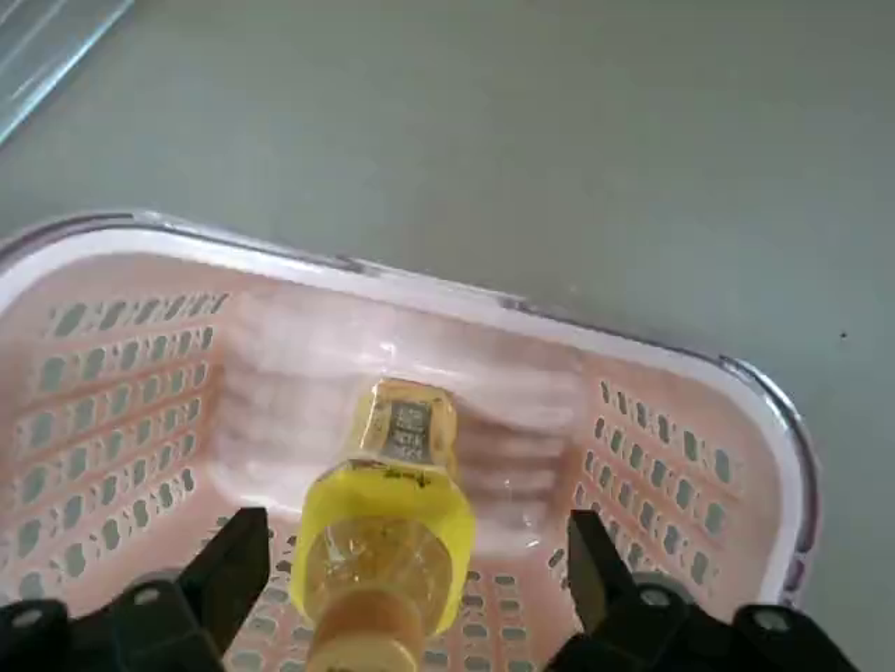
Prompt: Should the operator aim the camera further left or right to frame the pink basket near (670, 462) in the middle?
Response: right

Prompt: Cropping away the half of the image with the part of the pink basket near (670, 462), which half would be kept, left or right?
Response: left

